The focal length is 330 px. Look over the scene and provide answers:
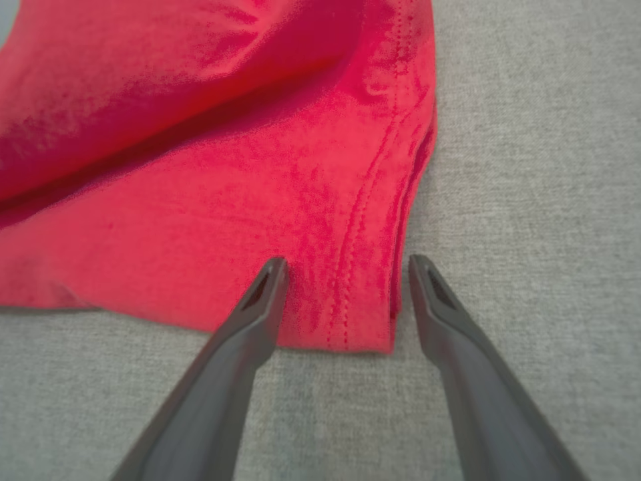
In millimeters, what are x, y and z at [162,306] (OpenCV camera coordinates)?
(-59, 25, 125)

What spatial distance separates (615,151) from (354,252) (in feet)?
0.316

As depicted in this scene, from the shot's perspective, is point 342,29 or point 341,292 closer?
point 341,292

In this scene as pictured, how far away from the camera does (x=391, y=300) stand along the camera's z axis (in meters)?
0.103

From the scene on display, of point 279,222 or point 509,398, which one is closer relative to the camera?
point 509,398

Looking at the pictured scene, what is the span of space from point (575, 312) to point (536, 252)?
2.0 cm

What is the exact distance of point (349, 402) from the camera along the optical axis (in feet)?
0.327

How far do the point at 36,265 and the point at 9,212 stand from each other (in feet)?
0.146

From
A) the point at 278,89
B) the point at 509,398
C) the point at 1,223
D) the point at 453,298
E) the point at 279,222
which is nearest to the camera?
the point at 509,398

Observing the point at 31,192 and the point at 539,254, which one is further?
the point at 31,192

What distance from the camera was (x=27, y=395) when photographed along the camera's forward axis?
13.7 centimetres

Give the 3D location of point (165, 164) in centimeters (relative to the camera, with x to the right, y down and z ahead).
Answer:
(-7.0, -3.4, 15.0)

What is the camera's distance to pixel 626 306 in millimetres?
87

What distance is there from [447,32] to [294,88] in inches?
3.23

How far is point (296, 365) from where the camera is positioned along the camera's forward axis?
0.108 m

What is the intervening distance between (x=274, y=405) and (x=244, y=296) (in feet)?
0.133

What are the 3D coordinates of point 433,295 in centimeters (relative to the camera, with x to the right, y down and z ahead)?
(3.1, 1.5, 8.8)

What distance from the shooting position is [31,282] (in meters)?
0.146

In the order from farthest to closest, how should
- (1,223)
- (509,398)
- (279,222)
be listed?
(1,223) > (279,222) > (509,398)

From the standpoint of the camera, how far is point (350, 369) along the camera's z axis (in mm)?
103

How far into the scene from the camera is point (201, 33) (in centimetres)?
12.7

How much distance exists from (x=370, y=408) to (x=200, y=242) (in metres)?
0.085

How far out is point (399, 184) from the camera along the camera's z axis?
0.112 m
